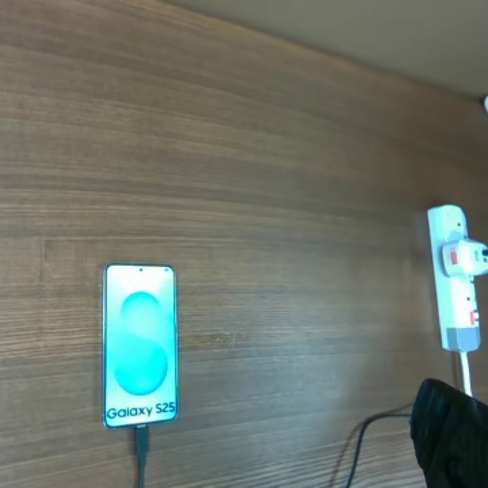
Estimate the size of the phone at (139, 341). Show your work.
Actual size: about 14.4 cm
Endpoints: (138, 264), (141, 422)
Apparent size = sqrt((141 - 138)^2 + (422 - 264)^2) = 158 px
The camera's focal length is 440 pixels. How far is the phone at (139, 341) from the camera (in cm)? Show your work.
Distance from the camera = focal length * actual size / apparent size = 440 * 14.4 / 158 = 40.1 cm
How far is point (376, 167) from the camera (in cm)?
60.6
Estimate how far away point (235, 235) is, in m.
0.482
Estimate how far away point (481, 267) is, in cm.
58.3
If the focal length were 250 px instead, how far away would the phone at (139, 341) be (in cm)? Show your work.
Distance from the camera = focal length * actual size / apparent size = 250 * 14.4 / 158 = 22.8 cm
